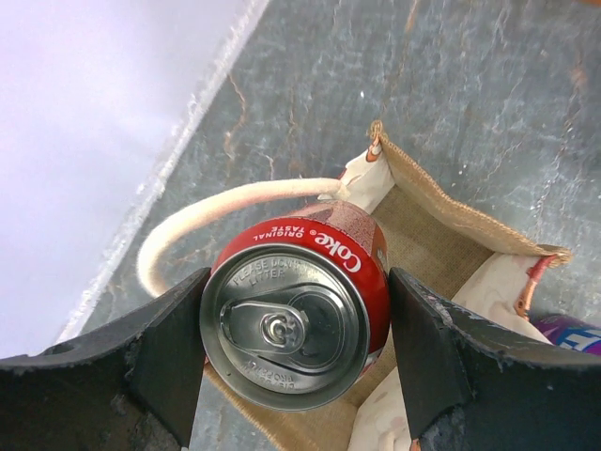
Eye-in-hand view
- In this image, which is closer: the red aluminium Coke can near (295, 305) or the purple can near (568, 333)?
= red aluminium Coke can
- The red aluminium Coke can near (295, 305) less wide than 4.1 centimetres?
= no
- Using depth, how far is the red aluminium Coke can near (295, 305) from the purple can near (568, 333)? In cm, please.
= 25.5
